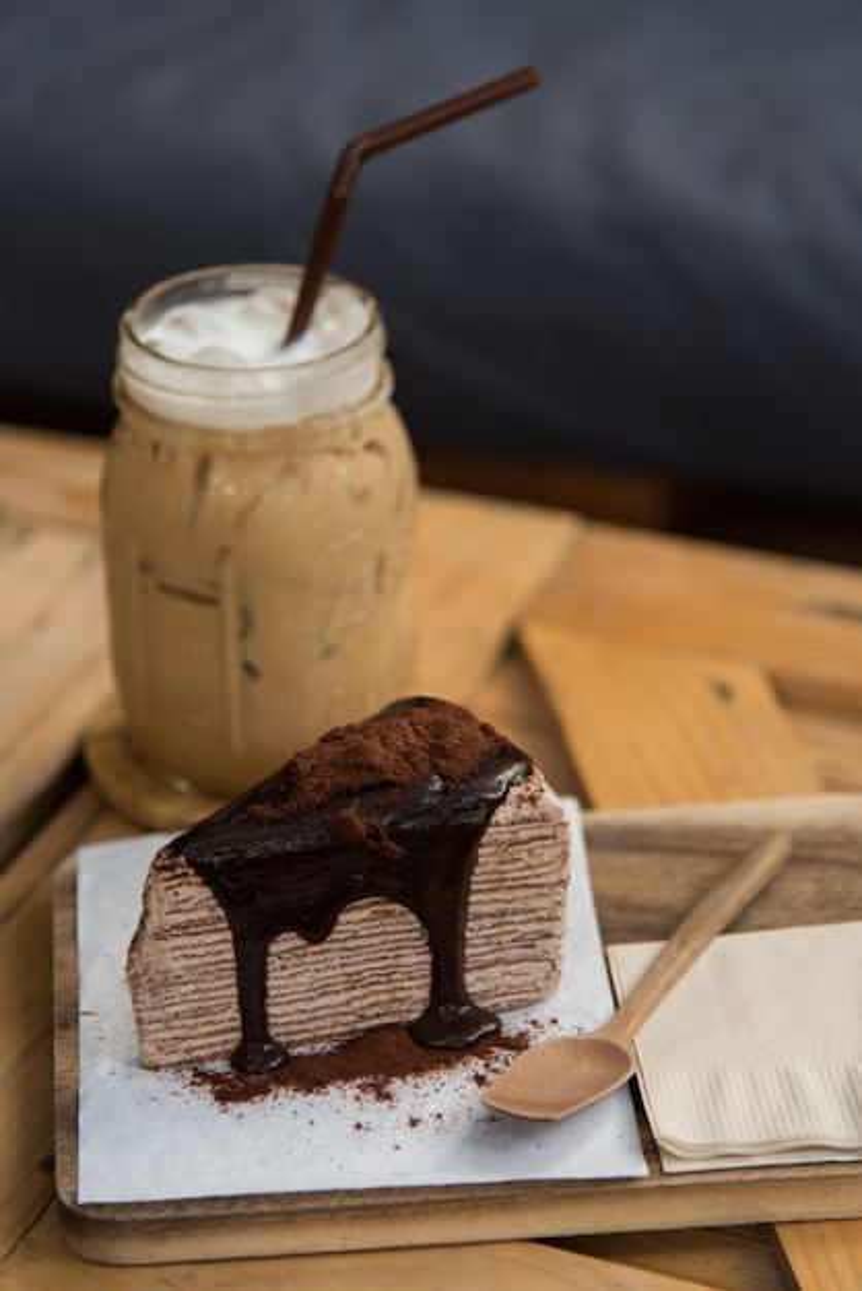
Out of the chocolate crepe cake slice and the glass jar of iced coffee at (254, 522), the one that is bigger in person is the glass jar of iced coffee.
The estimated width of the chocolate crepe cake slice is 76 mm.
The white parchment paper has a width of 130 mm.
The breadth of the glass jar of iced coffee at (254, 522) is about 83 mm.
